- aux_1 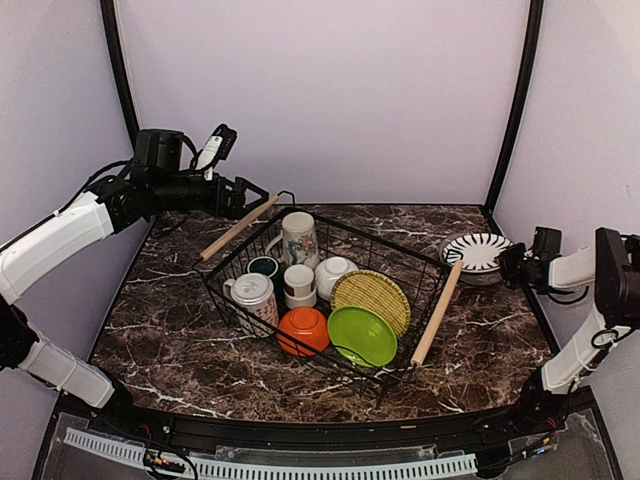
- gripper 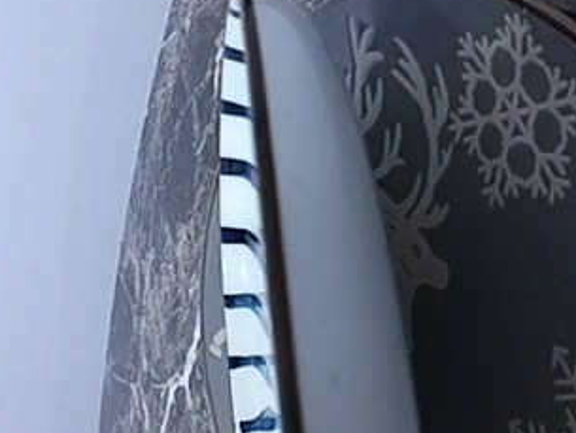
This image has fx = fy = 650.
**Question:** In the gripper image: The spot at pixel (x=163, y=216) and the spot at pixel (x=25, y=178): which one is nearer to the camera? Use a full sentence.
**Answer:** Between the spot at pixel (x=163, y=216) and the spot at pixel (x=25, y=178), the one closer to the camera is the spot at pixel (x=163, y=216).

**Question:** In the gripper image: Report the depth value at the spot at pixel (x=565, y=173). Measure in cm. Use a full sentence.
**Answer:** The picture puts the spot at pixel (x=565, y=173) at a depth of 12.0 centimetres.

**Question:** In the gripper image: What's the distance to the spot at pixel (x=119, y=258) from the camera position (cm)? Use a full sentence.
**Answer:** In camera coordinates, the spot at pixel (x=119, y=258) has a depth of 47.2 centimetres.

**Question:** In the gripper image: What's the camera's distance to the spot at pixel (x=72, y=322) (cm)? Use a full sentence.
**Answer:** From where the picture was taken, the spot at pixel (x=72, y=322) is about 53.7 centimetres away.

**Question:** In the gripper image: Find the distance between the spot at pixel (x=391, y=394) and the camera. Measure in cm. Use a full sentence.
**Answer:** The estimated depth of the spot at pixel (x=391, y=394) from the camera is 6.5 centimetres.

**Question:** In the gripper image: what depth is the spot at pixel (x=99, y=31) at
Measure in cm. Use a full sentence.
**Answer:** The spot at pixel (x=99, y=31) is at a depth of 39.8 centimetres.

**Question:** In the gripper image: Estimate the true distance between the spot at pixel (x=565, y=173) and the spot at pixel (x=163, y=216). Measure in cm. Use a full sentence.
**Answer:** The distance separating the spot at pixel (x=565, y=173) and the spot at pixel (x=163, y=216) is roughly 28.7 centimetres.

